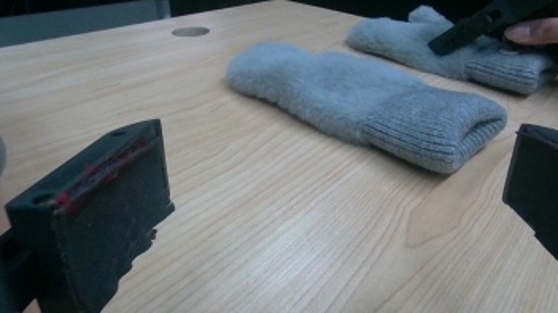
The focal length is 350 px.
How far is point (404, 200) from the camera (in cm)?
19.2
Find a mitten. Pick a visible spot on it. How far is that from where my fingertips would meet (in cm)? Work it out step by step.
Where the fingertips would meet: pixel (333, 145), depth ~ 11.4 cm
Mitten: pixel (366, 102), depth ~ 24.1 cm
Forward = object depth - fingertip depth = 24.1 - 11.4 = 12.7 cm
Right of the fingertips ~ 3.4 cm
Down from the fingertips ~ -2.2 cm
Distance = sqrt(forward**2 + right**2 + down**2) = sqrt(12.7**2 + 3.4**2 + (-2.2)**2) = 13.3 cm
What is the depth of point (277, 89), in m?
0.271
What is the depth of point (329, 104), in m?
0.246
